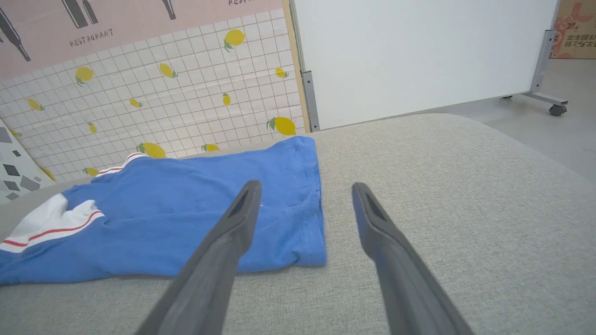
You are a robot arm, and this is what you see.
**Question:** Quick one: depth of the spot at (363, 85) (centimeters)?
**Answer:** I'd estimate 105.9 cm.

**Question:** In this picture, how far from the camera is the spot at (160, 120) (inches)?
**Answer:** The camera is 37.1 in from the spot at (160, 120).

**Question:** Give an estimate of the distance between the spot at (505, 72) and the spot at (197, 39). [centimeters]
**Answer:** They're about 135.9 cm apart.

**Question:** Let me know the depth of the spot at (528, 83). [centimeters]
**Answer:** Around 109.3 cm.

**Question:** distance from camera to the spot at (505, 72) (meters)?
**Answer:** It's about 1.060 m away.

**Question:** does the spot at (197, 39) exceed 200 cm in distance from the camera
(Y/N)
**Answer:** N

